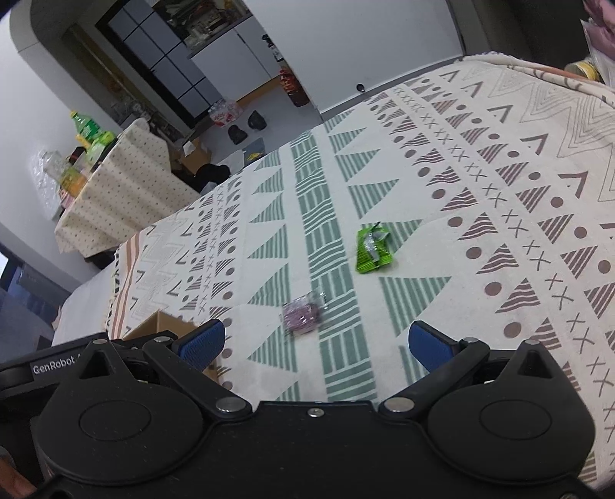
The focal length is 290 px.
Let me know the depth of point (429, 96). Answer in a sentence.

It's 42.7 cm away.

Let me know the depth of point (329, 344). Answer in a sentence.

It's 29.3 cm away.

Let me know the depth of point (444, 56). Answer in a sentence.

It's 118.1 cm away.

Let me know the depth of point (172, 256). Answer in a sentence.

It's 60.6 cm away.

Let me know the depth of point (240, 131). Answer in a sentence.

It's 188.7 cm away.

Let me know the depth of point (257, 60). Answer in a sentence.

It's 209.3 cm away.

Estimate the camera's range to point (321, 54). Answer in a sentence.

It's about 117.1 cm away.

